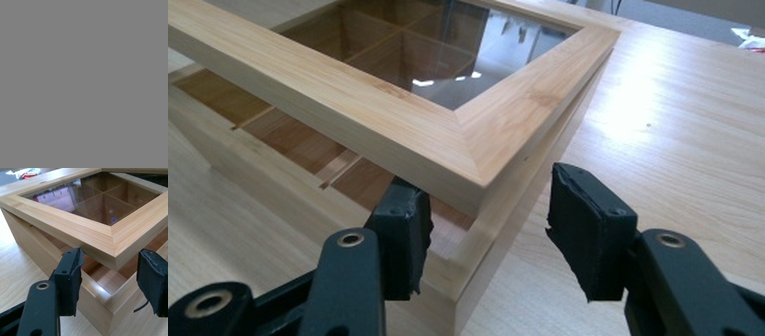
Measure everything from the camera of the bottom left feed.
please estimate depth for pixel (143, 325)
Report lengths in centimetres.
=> It's 18.2 centimetres away.
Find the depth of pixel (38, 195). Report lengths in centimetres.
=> The camera is 25.8 centimetres from pixel (38, 195).
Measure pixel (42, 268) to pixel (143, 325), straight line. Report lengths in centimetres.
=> Roughly 16.0 centimetres.
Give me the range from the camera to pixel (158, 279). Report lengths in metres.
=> Approximately 0.069 metres.
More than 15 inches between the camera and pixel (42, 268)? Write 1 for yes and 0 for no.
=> 0
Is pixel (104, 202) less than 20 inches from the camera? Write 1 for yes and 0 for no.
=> 1
